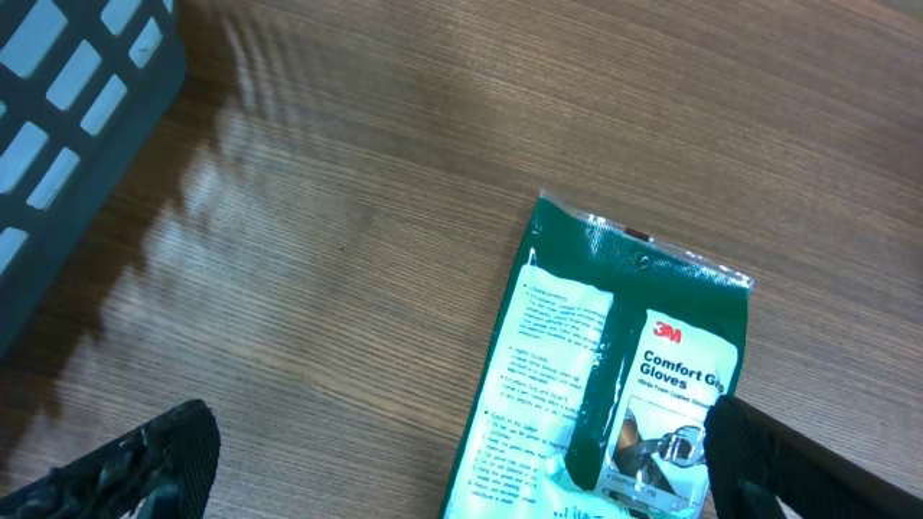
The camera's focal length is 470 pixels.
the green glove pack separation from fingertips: 0.164m
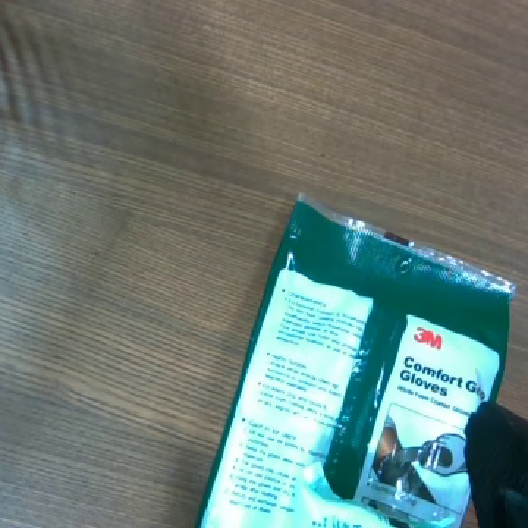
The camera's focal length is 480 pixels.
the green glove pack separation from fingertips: 0.165m
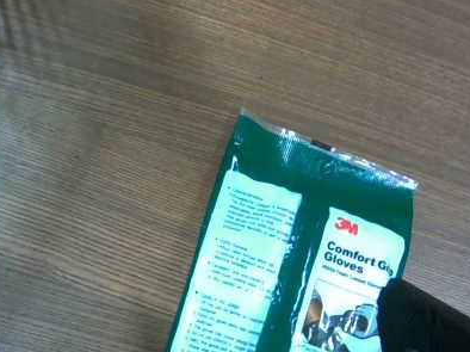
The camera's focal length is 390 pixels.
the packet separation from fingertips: 0.166m
